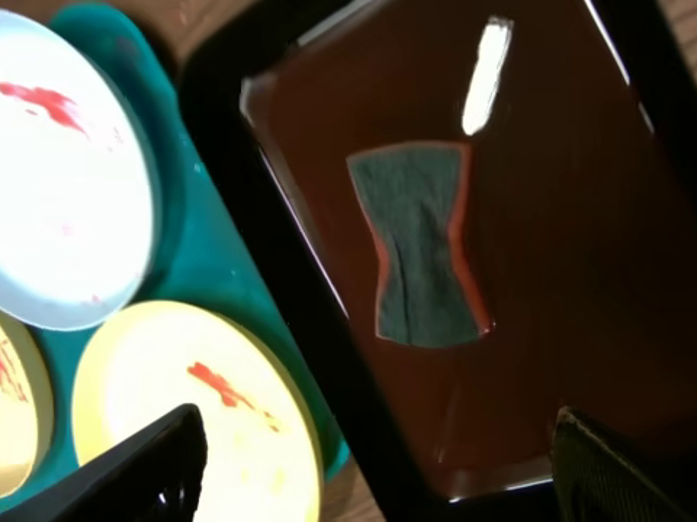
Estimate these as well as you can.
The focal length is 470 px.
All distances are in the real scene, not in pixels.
The spot at pixel 159,274 from the spot at pixel 507,311, distance?
8.1 inches

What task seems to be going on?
It looks like dirty dishes are being cleaned with a sponge.

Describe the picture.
A green sponge with reddish edges lies in a dark brown tray, beside a teal tray holding a pale blue dish and two yellow dishes with red smears, with dark gripper fingers at the bottom edge.

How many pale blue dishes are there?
There is one pale blue dish.

Is the spot at pixel 159,274 farther from the camera than the sponge at 421,248, or is it the other way around?
The spot at pixel 159,274

how far between the dark tray at 613,218 and the sponge at 421,248
3.3 inches

